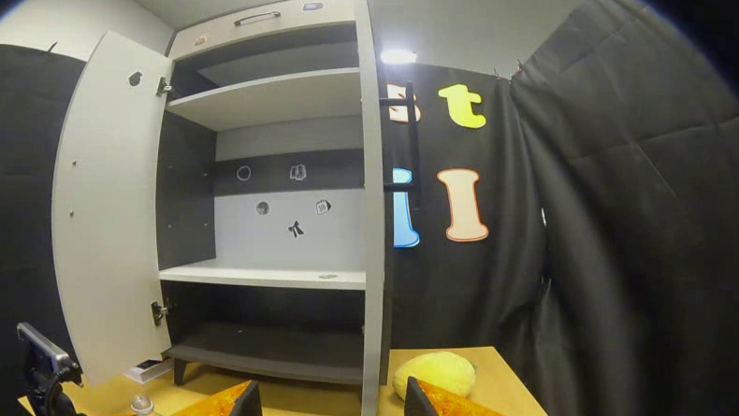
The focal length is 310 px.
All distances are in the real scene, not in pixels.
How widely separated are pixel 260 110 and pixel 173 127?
233 millimetres

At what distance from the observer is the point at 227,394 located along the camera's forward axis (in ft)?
0.339

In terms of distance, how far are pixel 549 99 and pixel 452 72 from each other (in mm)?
469

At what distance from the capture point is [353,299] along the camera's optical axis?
2.438 feet

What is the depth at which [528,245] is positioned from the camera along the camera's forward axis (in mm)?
1014

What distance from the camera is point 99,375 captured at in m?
0.283

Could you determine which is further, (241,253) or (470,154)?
(470,154)

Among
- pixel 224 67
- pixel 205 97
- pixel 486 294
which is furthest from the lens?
pixel 486 294

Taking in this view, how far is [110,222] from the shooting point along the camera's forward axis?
40.3cm

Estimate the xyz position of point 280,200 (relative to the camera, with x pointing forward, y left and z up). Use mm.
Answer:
(819, 250, 28)

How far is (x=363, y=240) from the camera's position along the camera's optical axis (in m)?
0.803

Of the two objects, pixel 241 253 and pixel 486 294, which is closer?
pixel 241 253

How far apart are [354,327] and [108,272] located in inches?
23.57

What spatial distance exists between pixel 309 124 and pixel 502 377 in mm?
999

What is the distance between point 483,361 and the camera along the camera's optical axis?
791 millimetres

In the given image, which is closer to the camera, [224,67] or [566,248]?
[224,67]

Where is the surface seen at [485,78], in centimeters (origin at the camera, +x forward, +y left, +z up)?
(122.8, -56.3, 71.8)

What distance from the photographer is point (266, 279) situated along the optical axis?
52.0 centimetres

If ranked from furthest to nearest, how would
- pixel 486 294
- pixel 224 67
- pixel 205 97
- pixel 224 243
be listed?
1. pixel 486 294
2. pixel 224 243
3. pixel 224 67
4. pixel 205 97

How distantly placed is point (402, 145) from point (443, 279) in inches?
22.28

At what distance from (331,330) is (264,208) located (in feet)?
1.411

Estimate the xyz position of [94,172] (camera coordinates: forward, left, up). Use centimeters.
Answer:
(36.4, 47.7, 10.4)

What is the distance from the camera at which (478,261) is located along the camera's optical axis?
102.1cm
